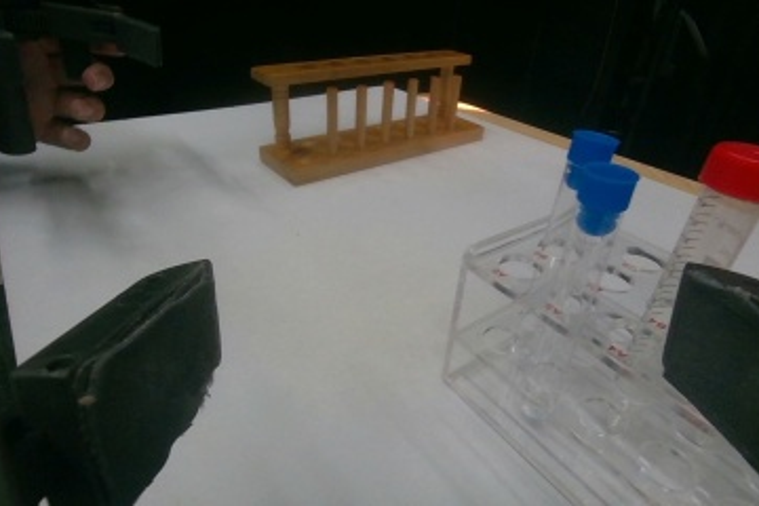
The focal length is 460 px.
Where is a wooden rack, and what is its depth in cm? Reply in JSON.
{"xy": [310, 159], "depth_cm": 40.4}
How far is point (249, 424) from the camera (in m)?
0.19
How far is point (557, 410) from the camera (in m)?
0.18
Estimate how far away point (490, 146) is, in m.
0.50
